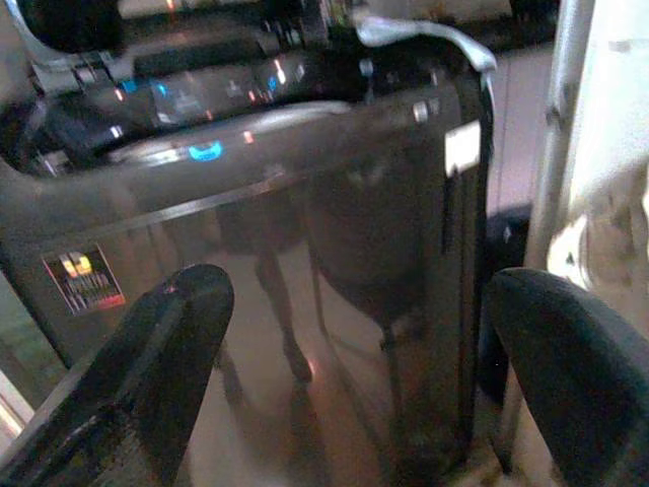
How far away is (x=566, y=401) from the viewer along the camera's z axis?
72 millimetres

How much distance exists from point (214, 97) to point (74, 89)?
21.2 cm

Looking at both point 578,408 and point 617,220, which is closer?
point 578,408

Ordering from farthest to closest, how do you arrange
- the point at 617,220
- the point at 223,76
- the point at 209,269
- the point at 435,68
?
1. the point at 223,76
2. the point at 435,68
3. the point at 617,220
4. the point at 209,269

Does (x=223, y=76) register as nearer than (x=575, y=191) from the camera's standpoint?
No

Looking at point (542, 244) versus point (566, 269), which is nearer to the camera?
point (566, 269)

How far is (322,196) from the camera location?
44.2 centimetres

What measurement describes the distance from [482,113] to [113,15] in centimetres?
51.7

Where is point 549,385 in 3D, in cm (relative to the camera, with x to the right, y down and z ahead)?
(4.2, 2.6, 7.7)

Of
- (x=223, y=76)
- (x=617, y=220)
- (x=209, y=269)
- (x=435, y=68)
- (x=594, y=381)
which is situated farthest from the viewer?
(x=223, y=76)

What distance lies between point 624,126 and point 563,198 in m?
0.112

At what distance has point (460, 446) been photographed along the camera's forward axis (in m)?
0.846

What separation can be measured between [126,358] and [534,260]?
63.1cm

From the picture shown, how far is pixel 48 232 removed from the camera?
1.116 feet

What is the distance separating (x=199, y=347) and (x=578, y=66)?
1.723 ft

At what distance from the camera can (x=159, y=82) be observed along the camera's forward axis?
66.4cm

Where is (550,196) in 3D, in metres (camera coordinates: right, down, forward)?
(0.295, -0.063, 0.539)

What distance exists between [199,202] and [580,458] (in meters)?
0.358

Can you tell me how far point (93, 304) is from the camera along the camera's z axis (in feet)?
1.255

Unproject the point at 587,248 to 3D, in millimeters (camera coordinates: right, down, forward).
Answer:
(233, 3, 365)

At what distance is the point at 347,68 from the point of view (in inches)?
26.93

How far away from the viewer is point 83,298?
1.234ft

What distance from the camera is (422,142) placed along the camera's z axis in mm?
477
